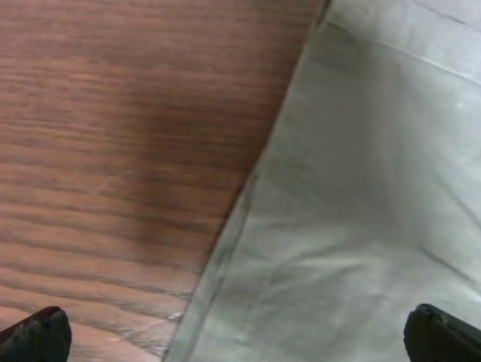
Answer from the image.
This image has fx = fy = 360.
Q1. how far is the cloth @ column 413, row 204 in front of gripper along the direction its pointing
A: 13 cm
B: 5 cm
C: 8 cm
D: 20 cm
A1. C

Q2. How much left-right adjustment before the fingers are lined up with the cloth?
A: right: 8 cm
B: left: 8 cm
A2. A

